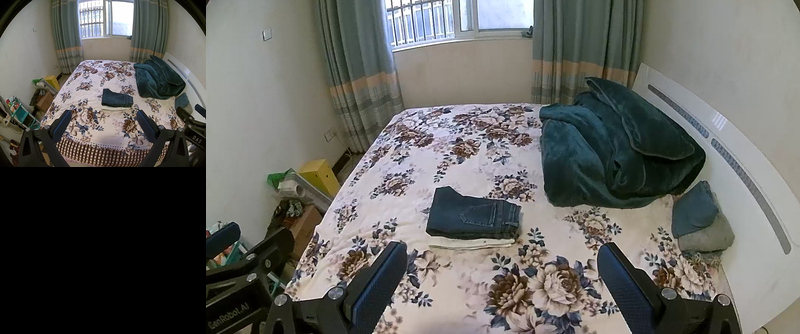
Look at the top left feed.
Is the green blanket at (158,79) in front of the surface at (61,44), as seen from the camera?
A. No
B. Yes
B
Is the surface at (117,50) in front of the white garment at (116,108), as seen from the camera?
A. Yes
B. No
B
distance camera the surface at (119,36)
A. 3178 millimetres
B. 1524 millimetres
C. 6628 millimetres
B
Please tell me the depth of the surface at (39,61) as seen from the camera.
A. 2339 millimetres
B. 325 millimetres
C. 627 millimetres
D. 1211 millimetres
D
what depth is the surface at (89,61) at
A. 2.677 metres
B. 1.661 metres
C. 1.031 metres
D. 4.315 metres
B
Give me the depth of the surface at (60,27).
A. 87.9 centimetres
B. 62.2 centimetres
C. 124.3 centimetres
C
